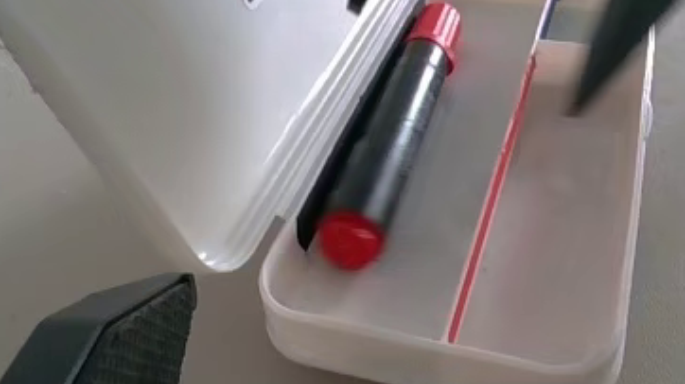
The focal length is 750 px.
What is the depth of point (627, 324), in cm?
16.5
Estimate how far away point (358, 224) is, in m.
0.20
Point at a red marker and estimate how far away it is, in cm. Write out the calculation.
Pixel: (386, 137)
Edge pixels: (364, 124), (418, 146)
Size in pixels = sqrt((418 - 364)^2 + (146 - 124)^2) = 58 px
Physical size ≈ 1.8 cm
Distance from the camera = focal length * physical size / size in pixels = 750 * 1.8 / 58 = 23.3 cm
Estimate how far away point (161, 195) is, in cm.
16.6
